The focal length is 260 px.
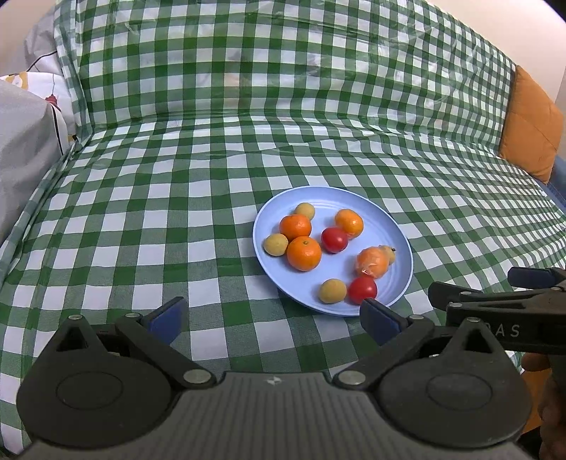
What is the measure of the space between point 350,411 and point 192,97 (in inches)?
23.39

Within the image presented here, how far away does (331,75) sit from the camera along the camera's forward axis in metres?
0.529

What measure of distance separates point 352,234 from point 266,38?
1.500ft

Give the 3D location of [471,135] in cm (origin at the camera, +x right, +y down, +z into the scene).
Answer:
(69.4, -36.0, 69.6)

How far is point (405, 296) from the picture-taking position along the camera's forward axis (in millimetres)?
287

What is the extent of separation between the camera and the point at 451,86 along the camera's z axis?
1.889 ft

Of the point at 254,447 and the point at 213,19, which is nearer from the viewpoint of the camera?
the point at 254,447

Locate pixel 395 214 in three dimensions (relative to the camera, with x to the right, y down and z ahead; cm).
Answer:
(19.5, -3.6, 40.0)

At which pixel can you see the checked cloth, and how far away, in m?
[141, 212], 0.326 m

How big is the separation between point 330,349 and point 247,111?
51.7 cm

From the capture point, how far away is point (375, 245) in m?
0.332

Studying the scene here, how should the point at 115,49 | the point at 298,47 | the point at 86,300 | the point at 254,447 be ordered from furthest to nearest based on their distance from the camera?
the point at 298,47 → the point at 115,49 → the point at 86,300 → the point at 254,447

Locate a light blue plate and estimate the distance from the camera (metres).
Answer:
[386, 219], 0.346 metres

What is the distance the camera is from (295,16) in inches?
16.86

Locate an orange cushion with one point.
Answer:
(530, 124)

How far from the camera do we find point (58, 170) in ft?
1.138

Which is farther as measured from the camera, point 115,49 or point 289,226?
point 115,49

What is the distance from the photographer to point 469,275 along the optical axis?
319 millimetres

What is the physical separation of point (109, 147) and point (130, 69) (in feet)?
0.575

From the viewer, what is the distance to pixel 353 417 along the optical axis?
4.5 cm
